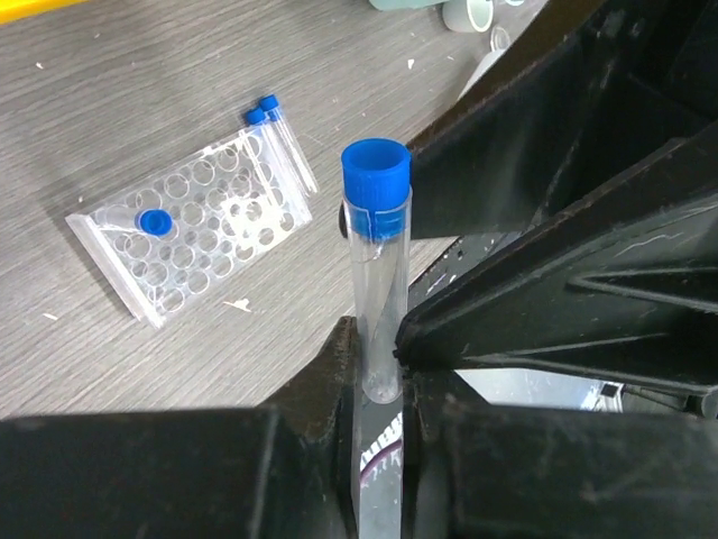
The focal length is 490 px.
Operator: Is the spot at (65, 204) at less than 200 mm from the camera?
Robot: no
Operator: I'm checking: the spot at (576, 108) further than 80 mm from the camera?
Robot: yes
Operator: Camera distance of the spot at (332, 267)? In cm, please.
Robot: about 42.6 cm
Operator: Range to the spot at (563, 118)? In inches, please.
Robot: about 5.1 in
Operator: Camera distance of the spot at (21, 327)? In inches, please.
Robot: about 10.9 in
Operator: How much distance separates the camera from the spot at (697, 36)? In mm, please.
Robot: about 112 mm
